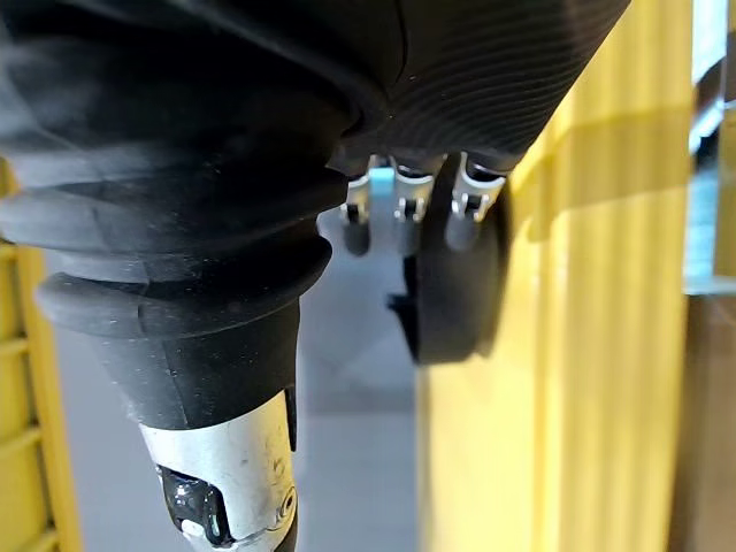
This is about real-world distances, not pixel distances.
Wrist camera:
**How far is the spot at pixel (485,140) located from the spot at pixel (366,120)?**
As the crow flies, the spot at pixel (485,140) to the spot at pixel (366,120) is 1.7 inches.

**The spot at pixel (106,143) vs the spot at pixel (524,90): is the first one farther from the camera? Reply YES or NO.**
NO.

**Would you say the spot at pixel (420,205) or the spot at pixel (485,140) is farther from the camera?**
Measured from the camera, the farther of the spot at pixel (420,205) and the spot at pixel (485,140) is the spot at pixel (420,205).

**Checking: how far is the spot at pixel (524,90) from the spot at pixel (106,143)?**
Taking depth into account, the spot at pixel (524,90) and the spot at pixel (106,143) are 3.3 inches apart.

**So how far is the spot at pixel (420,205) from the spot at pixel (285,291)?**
In the real scene, the spot at pixel (420,205) and the spot at pixel (285,291) are separated by 4.7 inches, point to point.

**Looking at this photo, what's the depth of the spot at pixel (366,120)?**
From the viewpoint of this photo, the spot at pixel (366,120) is 2.8 inches away.

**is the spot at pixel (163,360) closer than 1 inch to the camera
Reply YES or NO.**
NO.

